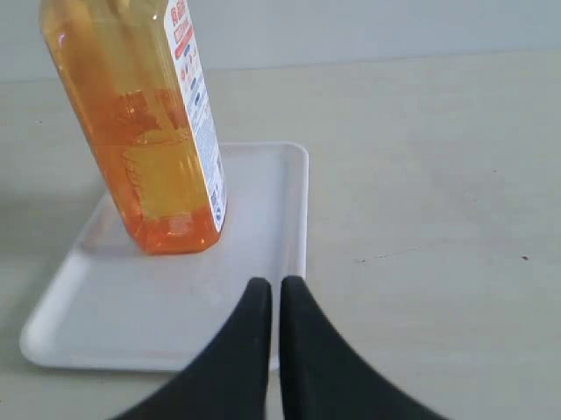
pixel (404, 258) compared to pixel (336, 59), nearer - Pixel (404, 258)
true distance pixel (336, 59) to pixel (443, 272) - 41.5 centimeters
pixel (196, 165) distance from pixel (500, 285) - 23.6 centimeters
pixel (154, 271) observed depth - 35.1 centimeters
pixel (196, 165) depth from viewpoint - 31.3 centimeters
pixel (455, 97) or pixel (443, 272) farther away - Pixel (455, 97)
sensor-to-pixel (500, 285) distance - 31.4 centimeters
